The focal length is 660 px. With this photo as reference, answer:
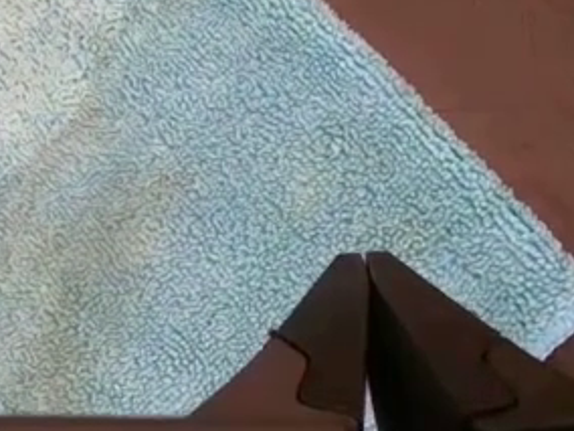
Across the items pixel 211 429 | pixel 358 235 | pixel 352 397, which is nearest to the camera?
pixel 211 429

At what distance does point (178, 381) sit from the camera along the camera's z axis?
0.175 metres

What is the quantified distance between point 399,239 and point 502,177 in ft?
0.112

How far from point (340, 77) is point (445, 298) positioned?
105 mm

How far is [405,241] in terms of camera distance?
16.6 centimetres

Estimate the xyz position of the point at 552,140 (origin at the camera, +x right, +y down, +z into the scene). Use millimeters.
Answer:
(71, -20, 172)

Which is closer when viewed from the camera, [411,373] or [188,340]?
[411,373]

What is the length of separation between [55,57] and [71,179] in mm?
44

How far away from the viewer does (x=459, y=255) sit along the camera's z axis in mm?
162

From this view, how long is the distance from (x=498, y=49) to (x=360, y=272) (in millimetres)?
110

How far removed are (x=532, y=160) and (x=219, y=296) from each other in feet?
0.297

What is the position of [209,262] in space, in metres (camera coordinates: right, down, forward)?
(-0.021, 0.012, 0.178)

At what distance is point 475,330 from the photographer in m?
0.076

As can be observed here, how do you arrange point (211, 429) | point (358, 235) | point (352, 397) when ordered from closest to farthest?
point (211, 429)
point (352, 397)
point (358, 235)

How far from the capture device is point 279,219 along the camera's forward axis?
17.5 cm

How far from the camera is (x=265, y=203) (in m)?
0.177

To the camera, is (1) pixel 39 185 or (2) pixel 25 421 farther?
(1) pixel 39 185

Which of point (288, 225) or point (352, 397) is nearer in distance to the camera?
point (352, 397)

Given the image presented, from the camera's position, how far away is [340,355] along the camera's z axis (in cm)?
7.0

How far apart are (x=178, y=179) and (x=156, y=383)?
55 mm

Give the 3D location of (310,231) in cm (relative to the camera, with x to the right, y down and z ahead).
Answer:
(0.6, 0.4, 17.2)

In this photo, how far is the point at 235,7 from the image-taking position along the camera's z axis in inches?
7.63

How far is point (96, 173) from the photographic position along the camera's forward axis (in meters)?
0.192
